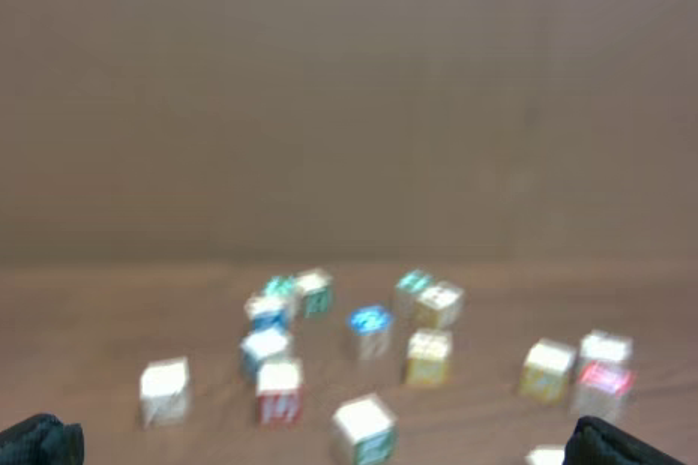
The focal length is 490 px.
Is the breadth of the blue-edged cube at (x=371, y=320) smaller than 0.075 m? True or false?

true

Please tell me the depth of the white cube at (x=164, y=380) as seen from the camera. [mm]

368 mm

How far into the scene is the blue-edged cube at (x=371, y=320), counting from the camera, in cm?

44.3 cm

